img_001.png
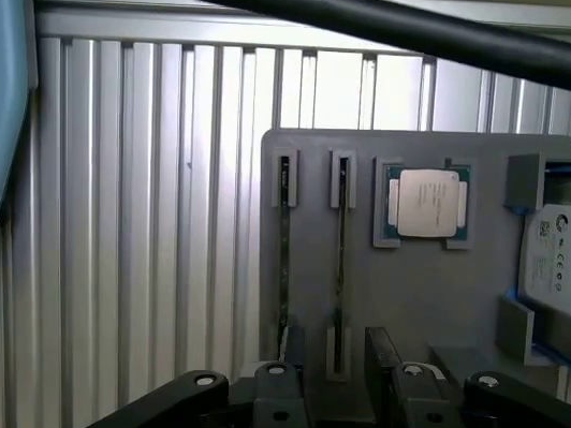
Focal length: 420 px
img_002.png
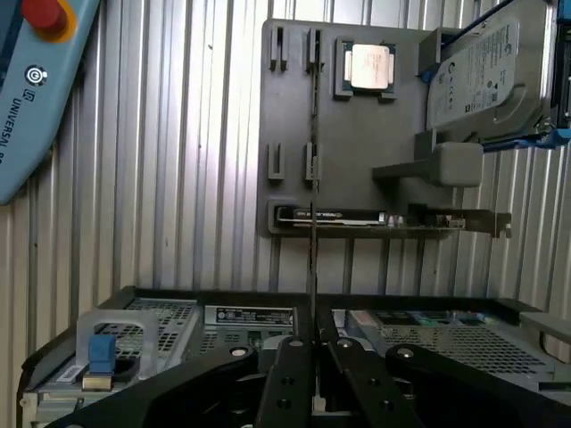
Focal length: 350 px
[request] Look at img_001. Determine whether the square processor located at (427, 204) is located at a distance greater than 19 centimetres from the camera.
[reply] yes
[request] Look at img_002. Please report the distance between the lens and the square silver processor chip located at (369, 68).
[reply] It's roughly 34.1 centimetres from the lens.
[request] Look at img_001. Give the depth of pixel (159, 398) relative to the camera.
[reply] Depth: 9.4 centimetres.
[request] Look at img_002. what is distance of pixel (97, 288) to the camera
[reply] It's about 35.3 centimetres away.
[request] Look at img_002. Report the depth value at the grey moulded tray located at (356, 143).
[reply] Looks like 35.9 centimetres.
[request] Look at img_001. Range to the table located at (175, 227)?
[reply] 29.1 centimetres from the camera.
